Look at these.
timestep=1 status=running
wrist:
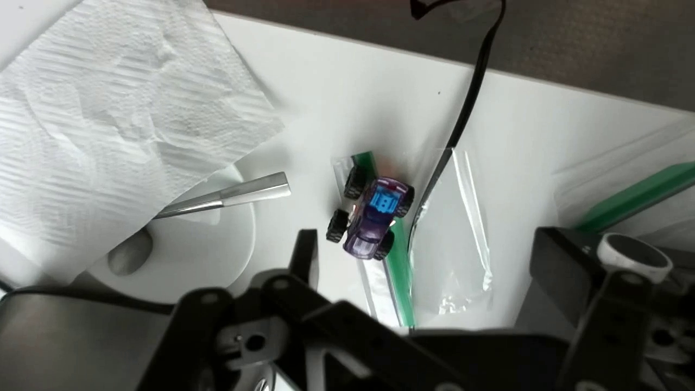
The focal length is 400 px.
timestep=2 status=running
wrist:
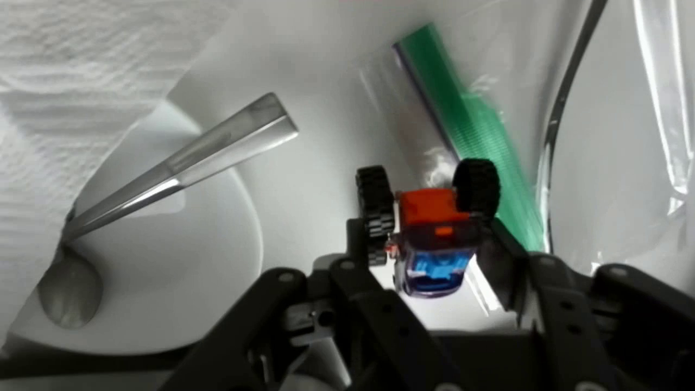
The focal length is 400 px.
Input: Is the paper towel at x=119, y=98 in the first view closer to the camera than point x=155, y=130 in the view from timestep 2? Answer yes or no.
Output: no
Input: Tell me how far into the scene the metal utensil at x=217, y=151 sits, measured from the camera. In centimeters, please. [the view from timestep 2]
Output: 16.3 cm
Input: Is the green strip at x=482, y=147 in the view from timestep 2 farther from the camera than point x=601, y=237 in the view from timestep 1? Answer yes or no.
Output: no
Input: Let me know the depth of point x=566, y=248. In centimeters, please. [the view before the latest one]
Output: 13.5 cm
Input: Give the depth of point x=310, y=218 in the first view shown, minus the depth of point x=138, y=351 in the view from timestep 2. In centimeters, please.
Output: 11.7 cm
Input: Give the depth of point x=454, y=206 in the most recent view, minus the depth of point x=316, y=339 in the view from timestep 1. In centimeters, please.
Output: 5.9 cm
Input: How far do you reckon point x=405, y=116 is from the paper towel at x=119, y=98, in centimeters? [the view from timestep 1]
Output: 21.8 cm
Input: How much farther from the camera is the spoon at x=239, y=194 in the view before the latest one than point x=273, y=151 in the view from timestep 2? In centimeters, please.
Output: 13.7 cm
